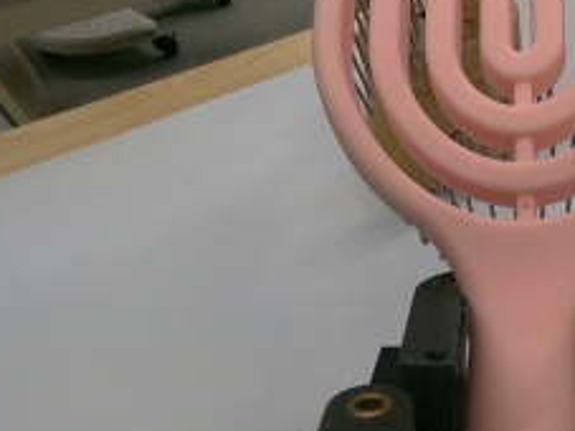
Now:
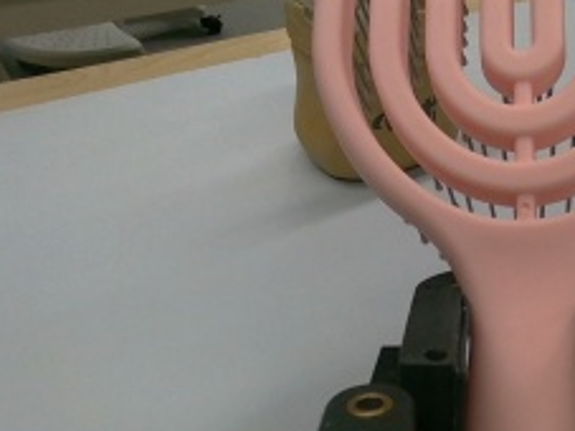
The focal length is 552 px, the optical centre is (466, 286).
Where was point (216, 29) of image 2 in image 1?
[225, 0]
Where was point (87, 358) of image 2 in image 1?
[229, 381]
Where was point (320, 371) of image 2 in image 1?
hidden
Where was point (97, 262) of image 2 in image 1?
[215, 290]
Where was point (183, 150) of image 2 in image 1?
[264, 172]
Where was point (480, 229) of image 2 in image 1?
moved
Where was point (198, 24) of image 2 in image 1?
out of view
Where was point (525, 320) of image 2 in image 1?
moved
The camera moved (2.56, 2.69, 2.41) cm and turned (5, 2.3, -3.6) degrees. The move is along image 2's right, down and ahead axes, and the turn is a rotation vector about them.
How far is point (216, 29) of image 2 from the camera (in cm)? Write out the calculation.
In image 1: (225, 0)
Lens distortion: small
Without the rotation = (225, 0) rotated by (-5, -2.3, 3.6) degrees = (225, 40)
Shift in y = 40 - 29 = 11 px
Pixels from centre = 40 - 286 = -246 px
Depth = (focal length * move down - pixels from centre * move ahead) / shift = (552 * 2.69 - (-246) * 2.41) / 11 = (1484.88 - (-592.86)) / 11 = 2077.74 / 11 = 188.9 cm
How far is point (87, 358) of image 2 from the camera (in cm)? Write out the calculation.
In image 1: (229, 381)
Lens distortion: small
Without the rotation = (229, 381) rotated by (-5, -2.3, 3.6) degrees = (190, 417)
Shift in x = 190 - 87 = 103 px
Pixels from centre = 190 - 466 = -276 px
Depth = (focal length * move right - pixels from centre * move ahead) / shift = (552 * 2.56 - (-276) * 2.41) / 103 = (1413.12 - (-665.16)) / 103 = 2078.28 / 103 = 20.2 cm
